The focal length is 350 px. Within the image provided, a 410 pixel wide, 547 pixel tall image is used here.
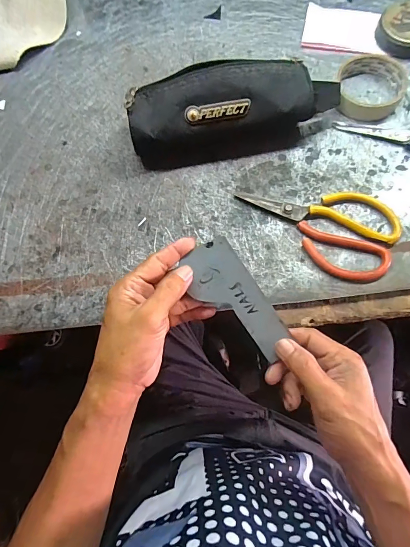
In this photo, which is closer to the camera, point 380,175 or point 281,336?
point 281,336

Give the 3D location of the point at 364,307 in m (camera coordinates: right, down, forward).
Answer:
(0.168, 0.036, 0.370)

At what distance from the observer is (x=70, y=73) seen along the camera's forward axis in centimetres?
49.9

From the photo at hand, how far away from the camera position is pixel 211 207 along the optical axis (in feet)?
1.382

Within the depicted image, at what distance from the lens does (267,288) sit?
14.98 inches

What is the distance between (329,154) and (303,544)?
39.7cm

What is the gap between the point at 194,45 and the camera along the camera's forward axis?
496mm

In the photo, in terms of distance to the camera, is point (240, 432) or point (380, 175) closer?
point (380, 175)

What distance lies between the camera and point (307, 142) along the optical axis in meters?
0.439

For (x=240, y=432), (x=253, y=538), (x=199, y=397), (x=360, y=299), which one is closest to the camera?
(x=253, y=538)

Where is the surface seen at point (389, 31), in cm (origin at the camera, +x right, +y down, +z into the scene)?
(23.9, -31.4, 45.4)

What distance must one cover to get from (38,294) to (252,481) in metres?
0.301

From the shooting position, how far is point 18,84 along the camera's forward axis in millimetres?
496

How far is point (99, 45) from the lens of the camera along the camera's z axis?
510 millimetres

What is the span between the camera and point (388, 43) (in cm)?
47.3

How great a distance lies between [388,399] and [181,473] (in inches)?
16.45

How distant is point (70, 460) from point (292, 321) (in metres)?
0.246

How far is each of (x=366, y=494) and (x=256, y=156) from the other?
14.56 inches

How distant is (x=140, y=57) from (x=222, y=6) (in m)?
0.147

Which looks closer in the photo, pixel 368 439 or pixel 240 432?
pixel 368 439

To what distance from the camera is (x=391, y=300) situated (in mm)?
371

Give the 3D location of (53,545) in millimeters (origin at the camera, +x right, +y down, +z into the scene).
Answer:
(-122, 220, 283)

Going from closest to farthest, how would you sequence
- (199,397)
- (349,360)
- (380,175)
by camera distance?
(349,360) → (380,175) → (199,397)
